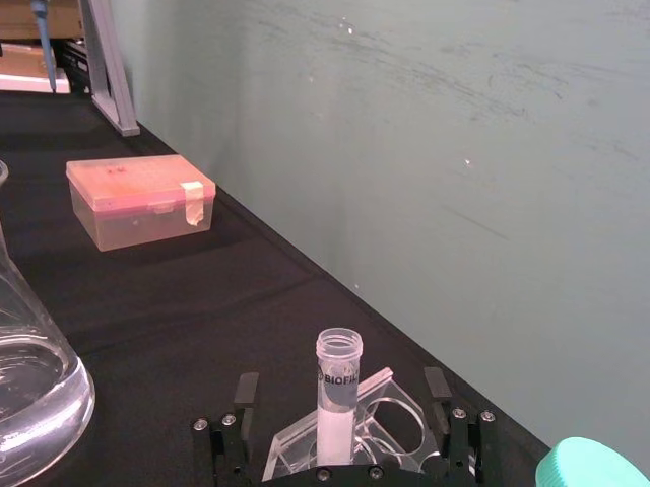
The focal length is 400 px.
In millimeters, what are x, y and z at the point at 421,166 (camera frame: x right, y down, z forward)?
(173, -137, 702)

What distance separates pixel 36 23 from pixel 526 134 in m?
1.580

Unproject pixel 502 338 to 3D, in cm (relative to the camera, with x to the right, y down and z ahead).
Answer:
(30.3, 16.0, 67.5)

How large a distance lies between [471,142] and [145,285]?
520mm

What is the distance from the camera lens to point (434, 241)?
723mm

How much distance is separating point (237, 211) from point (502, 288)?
0.447m

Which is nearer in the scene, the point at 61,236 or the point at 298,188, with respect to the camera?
the point at 61,236

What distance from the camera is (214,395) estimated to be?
0.872 ft

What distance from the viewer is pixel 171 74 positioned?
1230mm

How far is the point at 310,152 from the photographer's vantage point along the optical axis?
34.83 inches

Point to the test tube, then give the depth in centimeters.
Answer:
(338,380), 15.3 centimeters

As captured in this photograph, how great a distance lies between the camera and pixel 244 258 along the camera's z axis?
1.328 feet

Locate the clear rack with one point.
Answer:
(390,422)

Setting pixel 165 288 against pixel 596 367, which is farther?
pixel 596 367

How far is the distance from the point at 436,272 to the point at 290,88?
1.650 ft

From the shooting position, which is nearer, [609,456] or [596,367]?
[609,456]

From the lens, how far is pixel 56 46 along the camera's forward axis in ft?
4.658

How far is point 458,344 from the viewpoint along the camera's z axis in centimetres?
74.3

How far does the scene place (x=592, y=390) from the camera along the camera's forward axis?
1.940 feet
